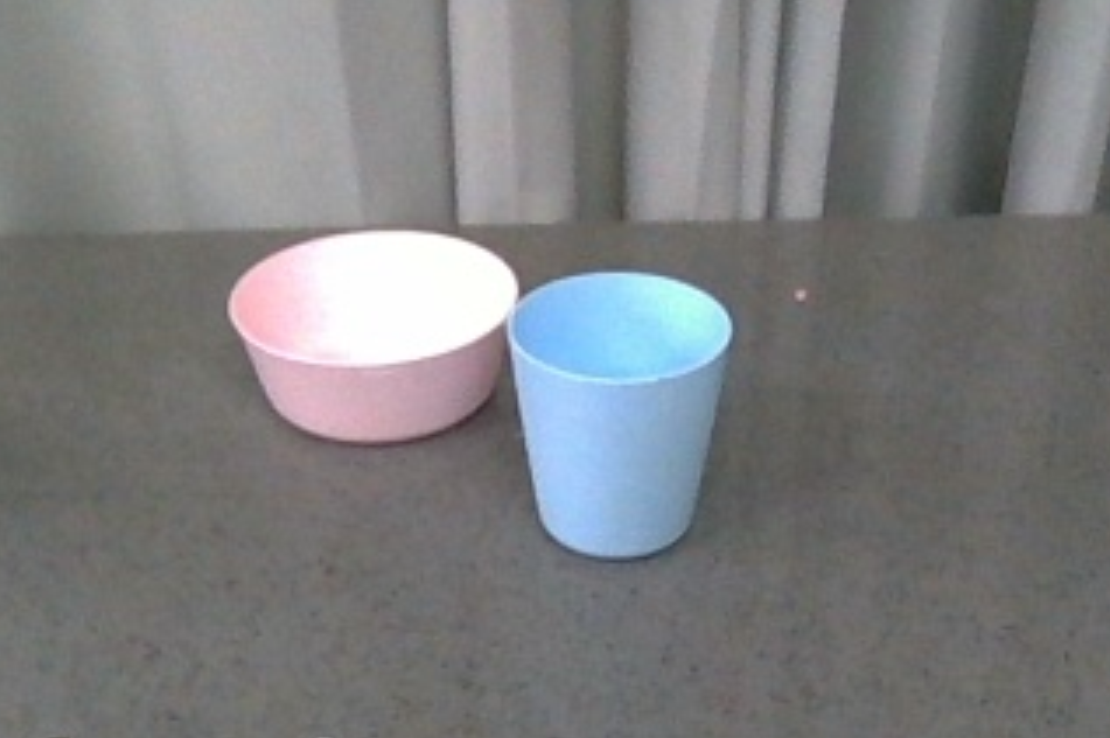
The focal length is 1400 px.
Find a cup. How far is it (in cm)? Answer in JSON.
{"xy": [642, 389], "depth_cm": 44.9}
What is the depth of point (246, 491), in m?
0.54
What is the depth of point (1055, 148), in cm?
72.5
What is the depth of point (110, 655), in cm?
45.7
